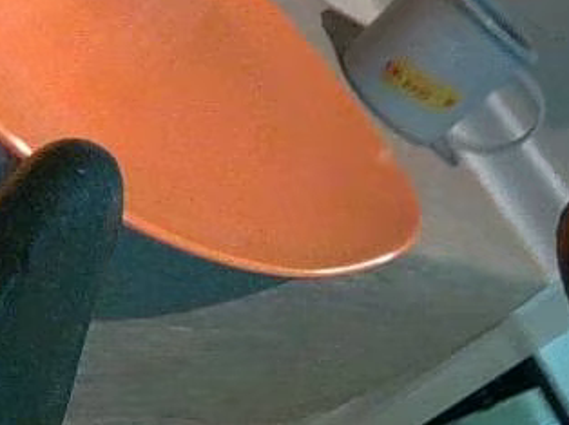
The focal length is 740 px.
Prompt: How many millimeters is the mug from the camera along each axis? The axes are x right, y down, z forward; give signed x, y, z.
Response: 82, -56, 387

